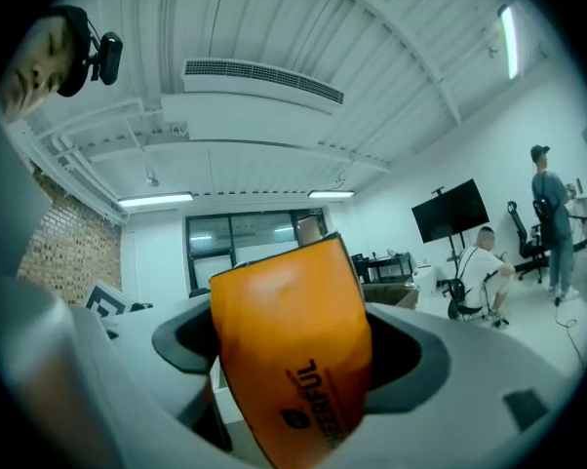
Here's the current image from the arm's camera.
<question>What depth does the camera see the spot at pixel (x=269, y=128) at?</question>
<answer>I'd estimate 4.0 feet.</answer>
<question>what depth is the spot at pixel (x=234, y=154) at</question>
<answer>Close to 6.1 feet.</answer>
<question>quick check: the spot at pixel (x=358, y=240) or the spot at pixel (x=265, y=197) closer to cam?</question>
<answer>It's the spot at pixel (x=265, y=197).</answer>
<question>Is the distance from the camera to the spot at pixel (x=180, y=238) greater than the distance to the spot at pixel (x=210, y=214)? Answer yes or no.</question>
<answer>no</answer>
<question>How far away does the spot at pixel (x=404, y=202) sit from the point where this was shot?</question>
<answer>I'd estimate 8.6 feet.</answer>
